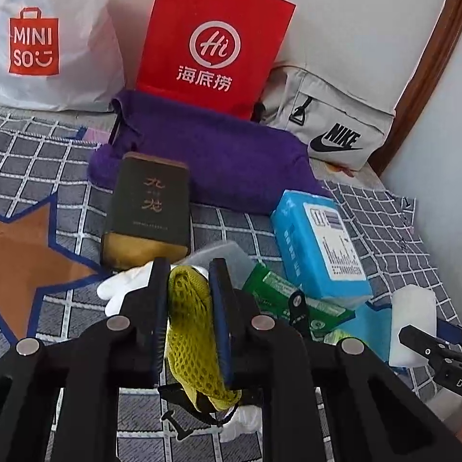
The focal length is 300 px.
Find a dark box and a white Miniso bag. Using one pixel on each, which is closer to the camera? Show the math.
Dark box: pixel (150, 208), depth ≈ 27.4 cm
White Miniso bag: pixel (49, 16), depth ≈ 30.9 cm
Comparison: 27.4 < 30.9
Closer to the camera: dark box
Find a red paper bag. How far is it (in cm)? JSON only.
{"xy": [217, 40], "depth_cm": 44.2}
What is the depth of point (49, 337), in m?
0.21
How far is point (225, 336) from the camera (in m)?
0.07
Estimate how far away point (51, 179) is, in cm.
34.3
